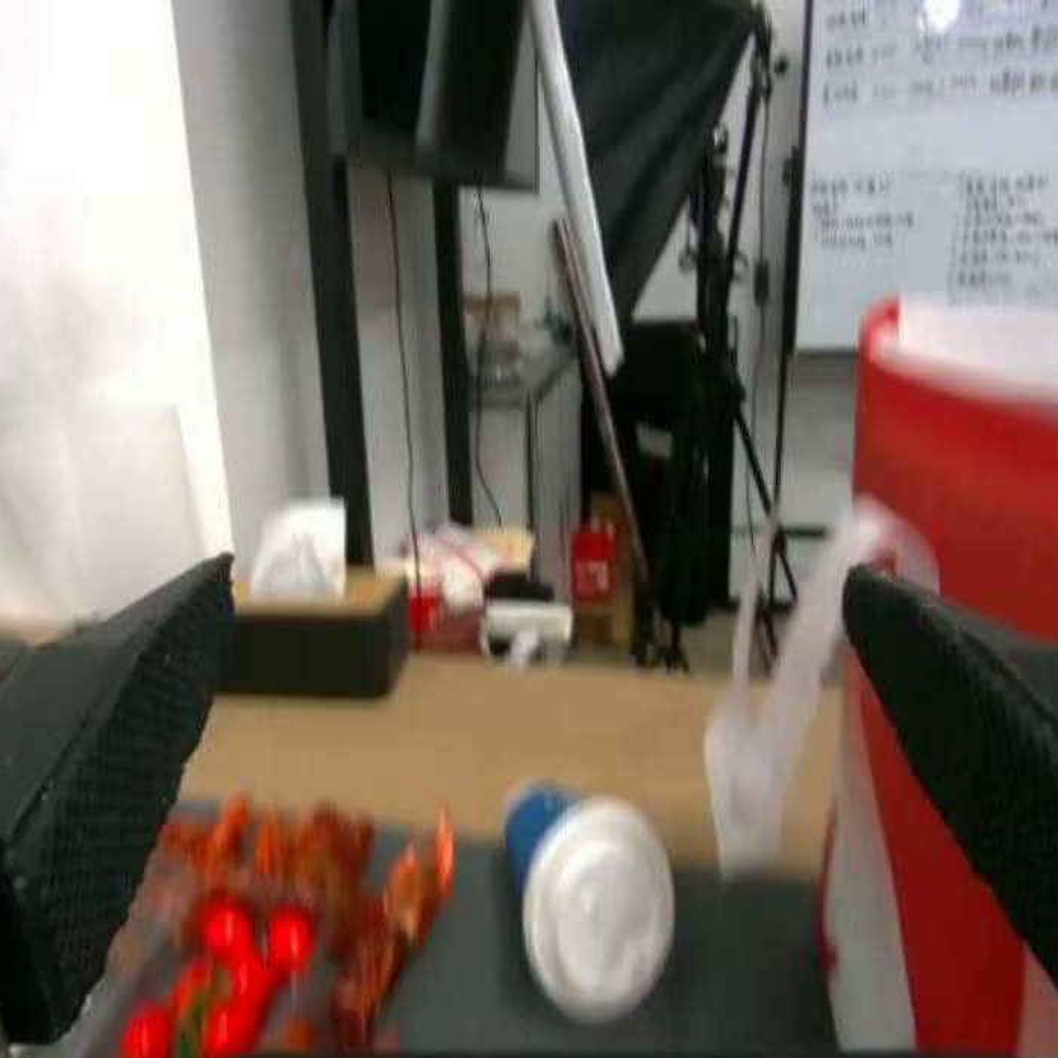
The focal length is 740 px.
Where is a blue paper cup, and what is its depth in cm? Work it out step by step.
Location: (591, 893)
Edges: (520, 913), (673, 884)
Size in the image = sqrt((673 - 520)^2 + (913 - 884)^2) = 156 px
Physical size ≈ 8.8 cm
Depth = focal length * physical size / size in the image = 740 * 8.8 / 156 = 41.7 cm
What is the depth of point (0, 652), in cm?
82.5
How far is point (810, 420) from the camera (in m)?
2.67
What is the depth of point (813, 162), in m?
2.21
